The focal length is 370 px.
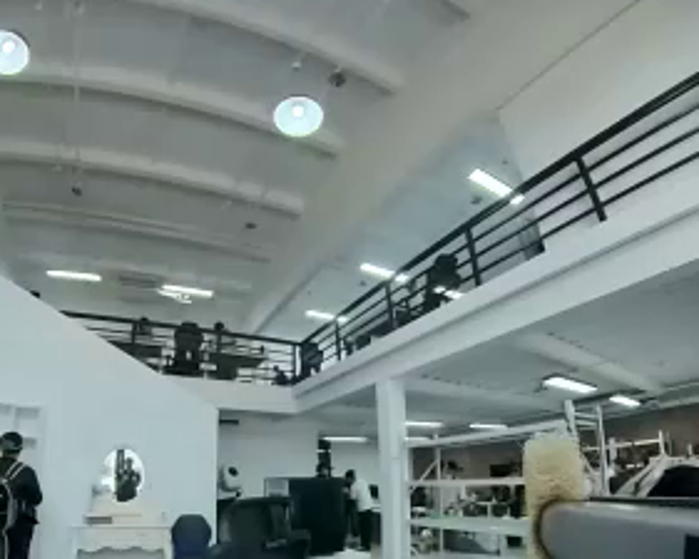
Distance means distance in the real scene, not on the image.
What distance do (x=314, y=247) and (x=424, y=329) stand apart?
9.067 ft

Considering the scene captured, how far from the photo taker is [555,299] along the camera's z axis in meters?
2.825

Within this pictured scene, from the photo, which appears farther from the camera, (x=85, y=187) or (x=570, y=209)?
(x=85, y=187)

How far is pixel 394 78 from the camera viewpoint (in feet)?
15.943

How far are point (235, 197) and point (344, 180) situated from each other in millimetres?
1669

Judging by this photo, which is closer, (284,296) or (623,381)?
(623,381)

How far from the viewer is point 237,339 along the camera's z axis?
575.0 centimetres

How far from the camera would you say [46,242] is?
5.411 m

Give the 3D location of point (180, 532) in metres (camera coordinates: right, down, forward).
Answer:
(-1.625, 2.360, 2.783)

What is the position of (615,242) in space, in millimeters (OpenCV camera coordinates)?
(1844, -362, 2510)

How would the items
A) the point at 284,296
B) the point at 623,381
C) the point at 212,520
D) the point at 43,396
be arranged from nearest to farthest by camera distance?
the point at 43,396, the point at 212,520, the point at 623,381, the point at 284,296

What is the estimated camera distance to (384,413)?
3.970 m

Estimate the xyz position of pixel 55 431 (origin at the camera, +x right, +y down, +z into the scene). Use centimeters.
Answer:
(-274.9, 124.0, 267.2)

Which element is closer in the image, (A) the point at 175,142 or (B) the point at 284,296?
(A) the point at 175,142

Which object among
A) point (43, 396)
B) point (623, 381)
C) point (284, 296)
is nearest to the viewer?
point (43, 396)

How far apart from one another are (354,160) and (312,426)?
4203mm

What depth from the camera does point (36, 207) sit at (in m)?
4.885

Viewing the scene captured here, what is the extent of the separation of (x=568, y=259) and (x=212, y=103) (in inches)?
166.54

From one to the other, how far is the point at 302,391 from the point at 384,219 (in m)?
2.759

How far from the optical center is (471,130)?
4.293 metres

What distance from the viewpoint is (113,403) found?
10.379 feet

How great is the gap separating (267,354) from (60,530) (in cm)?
402.6

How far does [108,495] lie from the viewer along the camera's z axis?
2678 millimetres
